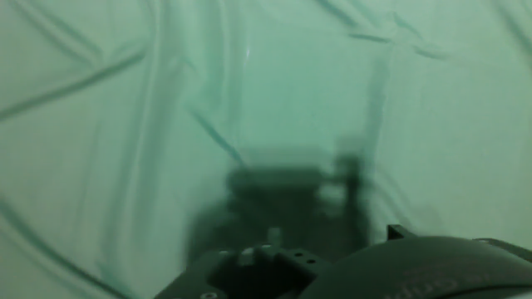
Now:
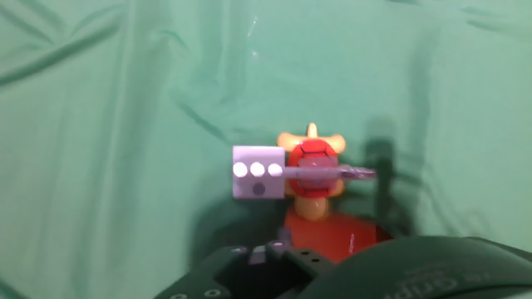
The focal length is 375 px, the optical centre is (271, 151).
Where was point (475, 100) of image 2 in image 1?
[421, 112]
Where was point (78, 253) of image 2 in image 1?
[109, 233]
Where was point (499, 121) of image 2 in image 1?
[440, 128]
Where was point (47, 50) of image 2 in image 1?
[88, 72]
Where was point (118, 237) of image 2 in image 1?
[141, 220]
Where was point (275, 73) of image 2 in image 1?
[266, 91]
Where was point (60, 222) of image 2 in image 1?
[95, 207]
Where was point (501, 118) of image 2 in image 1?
[442, 126]
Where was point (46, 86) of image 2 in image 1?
[87, 100]
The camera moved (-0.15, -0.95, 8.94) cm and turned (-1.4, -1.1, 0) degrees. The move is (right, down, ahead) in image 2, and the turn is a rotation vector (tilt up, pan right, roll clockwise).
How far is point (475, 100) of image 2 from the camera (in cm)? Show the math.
Match in image 1: (421, 112)
Lens distortion: small
Without the rotation = (421, 112) rotated by (1.4, 1.1, 0) degrees = (430, 102)
Parallax in x = 430 − 475 = -45 px
Pixels from centre = 430 − 271 = 159 px
Depth = (focal length × move right − pixels from centre × move ahead) ÷ parallax = (375 × (-0.15) − 159 × 8.94) ÷ (-45) = (-56.25 − 1421.46) ÷ (-45) = -1477.71 ÷ (-45) = 32.8 cm
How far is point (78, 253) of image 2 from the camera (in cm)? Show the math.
Match in image 1: (109, 233)
Lens distortion: small
Without the rotation = (109, 233) rotated by (1.4, 1.1, 0) degrees = (118, 223)
Parallax in x = 118 − 78 = 40 px
Pixels from centre = 118 − 271 = -153 px
Depth = (focal length × move right − pixels from centre × move ahead) ÷ parallax = (375 × (-0.15) − (-153) × 8.94) ÷ 40 = (-56.25 − (-1367.82)) ÷ 40 = 1311.57 ÷ 40 = 32.8 cm
